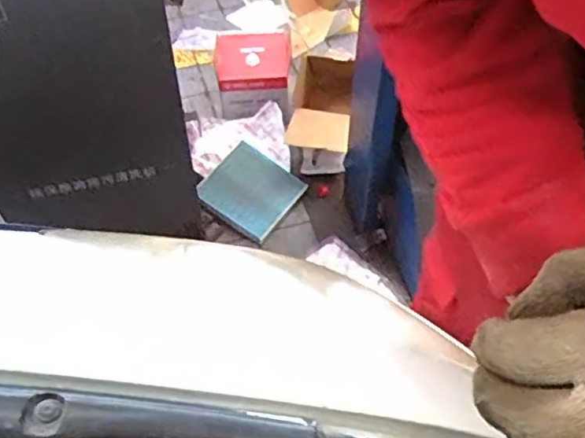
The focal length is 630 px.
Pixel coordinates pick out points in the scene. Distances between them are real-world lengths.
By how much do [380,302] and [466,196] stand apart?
25.0 centimetres

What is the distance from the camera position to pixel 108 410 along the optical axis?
15.02 inches

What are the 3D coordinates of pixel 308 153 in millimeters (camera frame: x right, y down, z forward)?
(42, -182, 1739)

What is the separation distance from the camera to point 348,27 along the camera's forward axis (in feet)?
7.092

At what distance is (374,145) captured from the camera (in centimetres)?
137.0

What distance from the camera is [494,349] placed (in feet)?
0.929

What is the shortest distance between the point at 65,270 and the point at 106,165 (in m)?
0.849

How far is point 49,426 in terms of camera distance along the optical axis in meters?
0.370

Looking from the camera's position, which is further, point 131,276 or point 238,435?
point 131,276

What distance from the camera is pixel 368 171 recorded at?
142.5 cm

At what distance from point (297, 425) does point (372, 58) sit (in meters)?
1.059

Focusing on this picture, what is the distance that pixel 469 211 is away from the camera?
1.287ft

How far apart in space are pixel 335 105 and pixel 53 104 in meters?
0.852

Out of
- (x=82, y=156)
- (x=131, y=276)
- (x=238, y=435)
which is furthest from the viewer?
(x=82, y=156)

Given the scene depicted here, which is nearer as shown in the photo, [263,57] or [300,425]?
[300,425]

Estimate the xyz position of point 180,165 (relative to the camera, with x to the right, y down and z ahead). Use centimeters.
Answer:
(-26.0, -12.5, 144.1)

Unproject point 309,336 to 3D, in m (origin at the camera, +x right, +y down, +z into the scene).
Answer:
(0.015, 0.114, 0.613)

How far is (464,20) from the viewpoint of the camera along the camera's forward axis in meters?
0.352

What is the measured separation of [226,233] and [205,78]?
675mm

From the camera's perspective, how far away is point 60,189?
132.9 centimetres

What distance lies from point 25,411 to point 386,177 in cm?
117.7

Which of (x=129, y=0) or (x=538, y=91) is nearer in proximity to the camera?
(x=538, y=91)

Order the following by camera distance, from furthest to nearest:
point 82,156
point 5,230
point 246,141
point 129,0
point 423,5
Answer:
point 246,141
point 82,156
point 129,0
point 5,230
point 423,5
